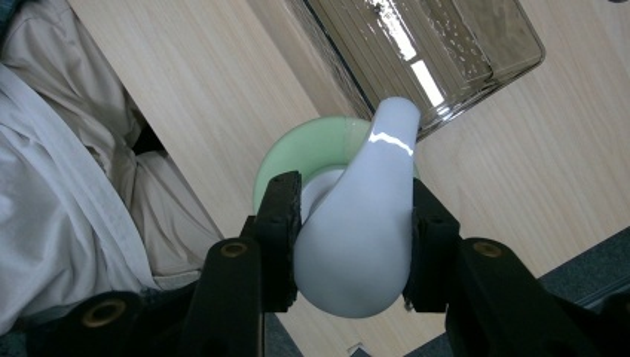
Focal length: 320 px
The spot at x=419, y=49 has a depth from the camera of 349 millimeters.
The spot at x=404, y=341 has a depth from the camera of 382 millimeters.
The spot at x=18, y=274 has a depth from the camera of 340 millimeters.
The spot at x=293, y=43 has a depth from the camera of 346 millimeters.
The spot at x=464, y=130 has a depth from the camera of 357 millimeters.
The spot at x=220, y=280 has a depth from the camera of 61 millimeters.
